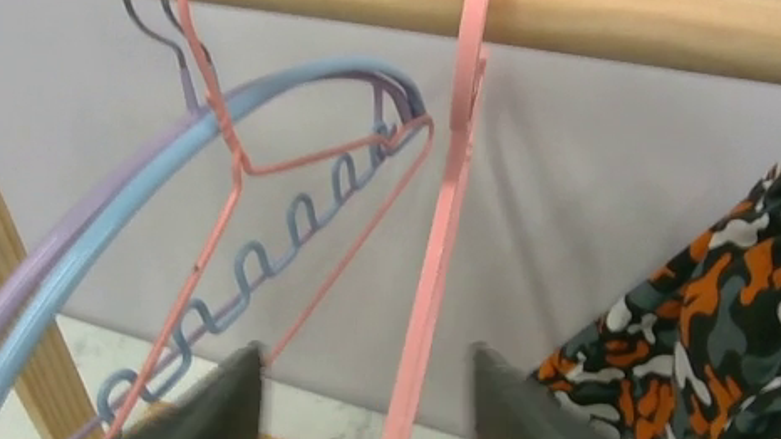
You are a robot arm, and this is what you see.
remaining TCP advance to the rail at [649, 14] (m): 0.10
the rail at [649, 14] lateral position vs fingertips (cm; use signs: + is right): 8
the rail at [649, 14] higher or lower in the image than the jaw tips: higher
